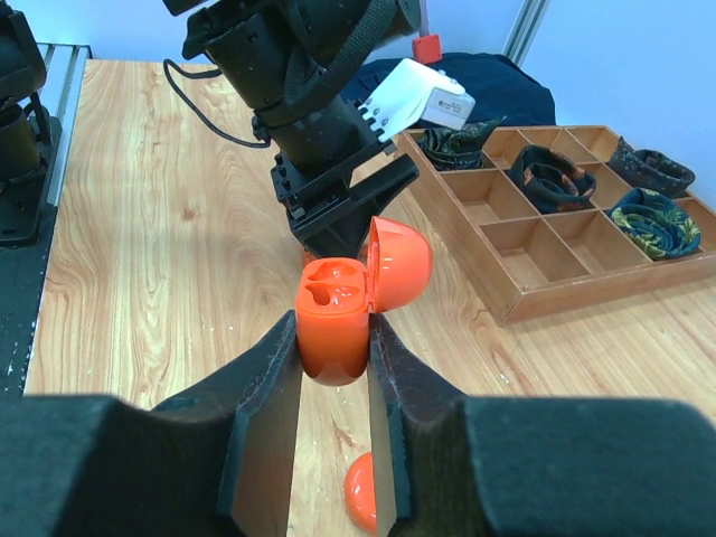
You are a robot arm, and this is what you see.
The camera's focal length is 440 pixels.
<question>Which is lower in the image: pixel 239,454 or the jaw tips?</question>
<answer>Pixel 239,454</answer>
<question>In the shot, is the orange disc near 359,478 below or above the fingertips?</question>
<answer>Below</answer>
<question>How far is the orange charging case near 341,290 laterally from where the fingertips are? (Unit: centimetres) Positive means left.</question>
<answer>-0.3</answer>
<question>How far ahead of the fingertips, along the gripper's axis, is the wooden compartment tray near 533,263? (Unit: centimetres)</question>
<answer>22.4</answer>
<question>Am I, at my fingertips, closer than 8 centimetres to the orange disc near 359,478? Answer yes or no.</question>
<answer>No</answer>
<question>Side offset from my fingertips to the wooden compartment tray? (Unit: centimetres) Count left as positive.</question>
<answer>-19.9</answer>
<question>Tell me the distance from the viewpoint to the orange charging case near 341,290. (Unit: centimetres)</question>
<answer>12.8</answer>
